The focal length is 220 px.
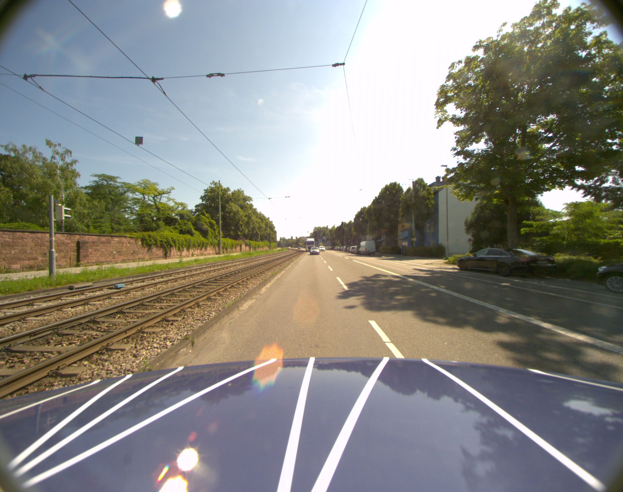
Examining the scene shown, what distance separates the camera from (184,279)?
1070 centimetres

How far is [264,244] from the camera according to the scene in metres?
73.8

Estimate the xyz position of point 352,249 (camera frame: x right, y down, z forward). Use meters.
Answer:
(9.98, 0.25, 55.33)

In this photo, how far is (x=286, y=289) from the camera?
27.4ft

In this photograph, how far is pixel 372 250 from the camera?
4024 cm

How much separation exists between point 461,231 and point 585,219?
17751 millimetres

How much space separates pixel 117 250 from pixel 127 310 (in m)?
14.4

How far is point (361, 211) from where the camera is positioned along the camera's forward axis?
6262cm

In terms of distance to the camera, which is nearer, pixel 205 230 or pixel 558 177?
pixel 558 177

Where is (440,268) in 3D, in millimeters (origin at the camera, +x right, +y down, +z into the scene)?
(9773, 1500, 16681)

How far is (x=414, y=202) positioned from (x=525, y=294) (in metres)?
25.2

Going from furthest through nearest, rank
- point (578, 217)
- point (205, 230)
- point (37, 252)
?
point (205, 230) > point (578, 217) > point (37, 252)

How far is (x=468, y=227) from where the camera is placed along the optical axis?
71.4ft

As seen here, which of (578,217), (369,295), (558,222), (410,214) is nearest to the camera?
(369,295)

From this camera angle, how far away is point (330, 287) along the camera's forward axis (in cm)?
845

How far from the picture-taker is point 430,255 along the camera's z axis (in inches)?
1208

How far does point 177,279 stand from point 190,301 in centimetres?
587

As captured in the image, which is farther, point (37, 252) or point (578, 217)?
point (578, 217)

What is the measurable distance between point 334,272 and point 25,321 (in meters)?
11.3

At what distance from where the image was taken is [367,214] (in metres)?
54.0

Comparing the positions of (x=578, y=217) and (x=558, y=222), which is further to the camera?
(x=558, y=222)

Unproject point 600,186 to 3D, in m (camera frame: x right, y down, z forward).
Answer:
(30.17, -6.55, 22.96)

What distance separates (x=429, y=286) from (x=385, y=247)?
3471 centimetres
